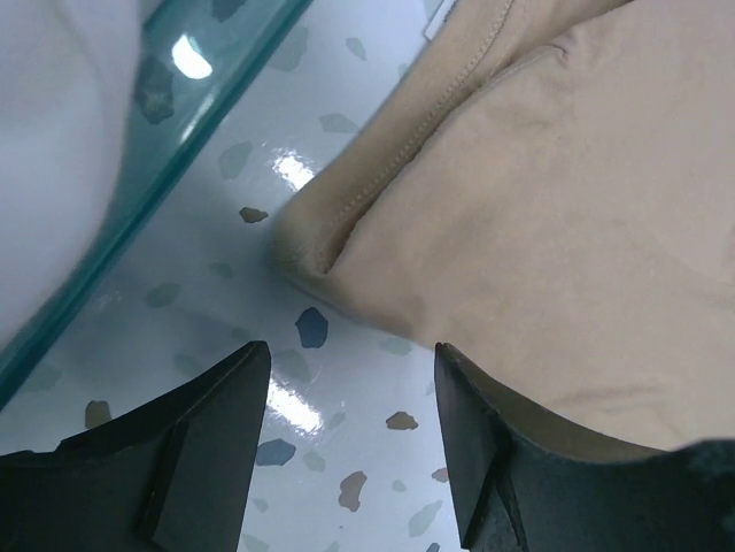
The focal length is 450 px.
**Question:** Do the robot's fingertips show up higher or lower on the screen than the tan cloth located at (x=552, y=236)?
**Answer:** Lower.

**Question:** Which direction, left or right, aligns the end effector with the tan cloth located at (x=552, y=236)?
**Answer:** Right.

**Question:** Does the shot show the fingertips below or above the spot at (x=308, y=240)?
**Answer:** Below.

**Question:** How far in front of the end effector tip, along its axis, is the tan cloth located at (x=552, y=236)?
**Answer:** 0.062 metres.

